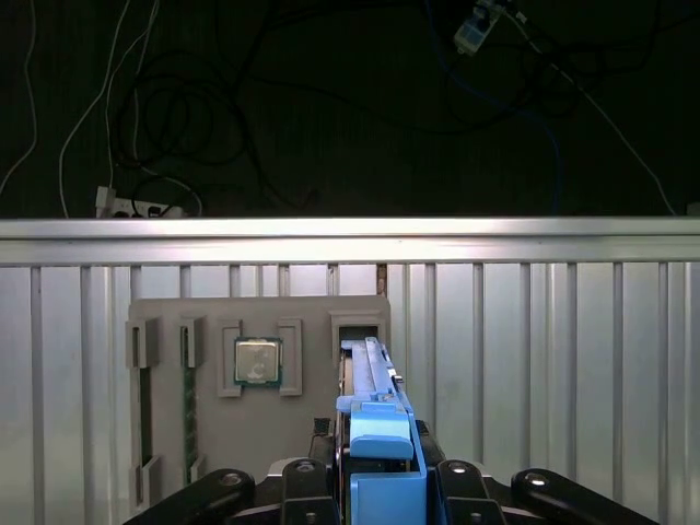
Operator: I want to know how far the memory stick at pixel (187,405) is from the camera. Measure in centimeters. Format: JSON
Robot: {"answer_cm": 32.2}
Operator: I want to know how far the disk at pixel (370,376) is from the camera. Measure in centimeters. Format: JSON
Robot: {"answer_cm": 19.3}
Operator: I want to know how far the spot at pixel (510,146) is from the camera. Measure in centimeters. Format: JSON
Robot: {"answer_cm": 119.3}
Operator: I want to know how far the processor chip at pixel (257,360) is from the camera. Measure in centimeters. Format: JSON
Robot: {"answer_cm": 32.9}
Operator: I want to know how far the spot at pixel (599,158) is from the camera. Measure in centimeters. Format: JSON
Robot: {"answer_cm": 120.1}
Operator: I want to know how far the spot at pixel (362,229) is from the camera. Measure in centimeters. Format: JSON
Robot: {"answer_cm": 35.3}
